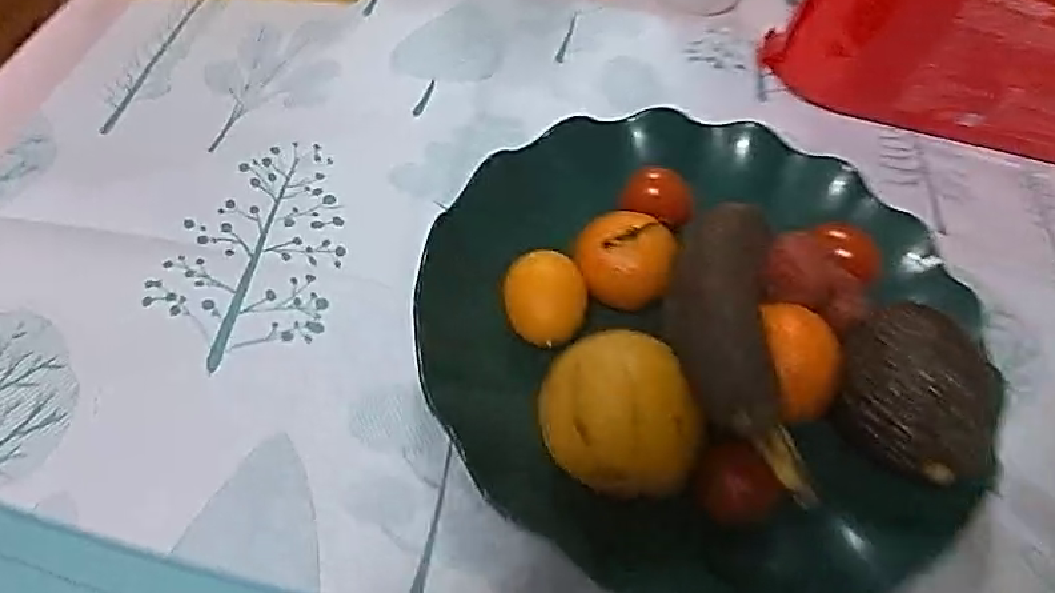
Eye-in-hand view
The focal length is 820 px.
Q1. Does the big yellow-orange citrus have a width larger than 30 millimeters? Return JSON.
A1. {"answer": true}

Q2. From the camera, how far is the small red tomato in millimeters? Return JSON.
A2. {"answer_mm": 338}

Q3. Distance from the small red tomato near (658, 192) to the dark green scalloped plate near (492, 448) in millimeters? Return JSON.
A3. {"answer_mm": 138}

